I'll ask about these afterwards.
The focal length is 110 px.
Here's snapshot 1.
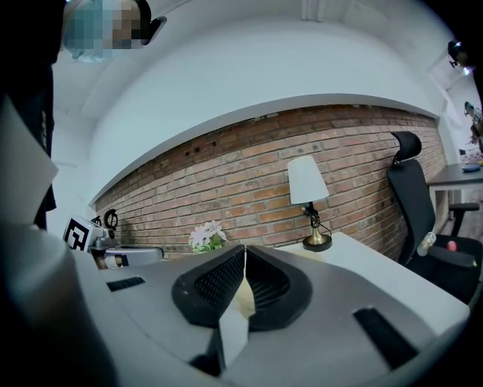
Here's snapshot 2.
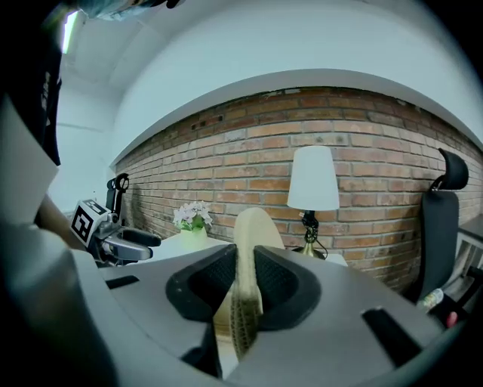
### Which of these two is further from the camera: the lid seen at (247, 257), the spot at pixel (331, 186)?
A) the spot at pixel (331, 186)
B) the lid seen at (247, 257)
A

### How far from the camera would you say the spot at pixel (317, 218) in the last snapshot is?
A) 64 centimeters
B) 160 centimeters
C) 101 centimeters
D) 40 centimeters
D

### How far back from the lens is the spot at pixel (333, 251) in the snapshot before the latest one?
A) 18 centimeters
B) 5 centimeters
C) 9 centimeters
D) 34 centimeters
D

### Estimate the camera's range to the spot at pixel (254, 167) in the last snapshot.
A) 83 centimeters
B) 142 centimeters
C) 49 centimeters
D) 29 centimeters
C

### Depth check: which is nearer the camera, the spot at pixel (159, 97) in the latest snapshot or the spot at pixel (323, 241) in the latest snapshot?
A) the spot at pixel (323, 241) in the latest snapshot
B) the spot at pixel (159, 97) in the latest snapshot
A

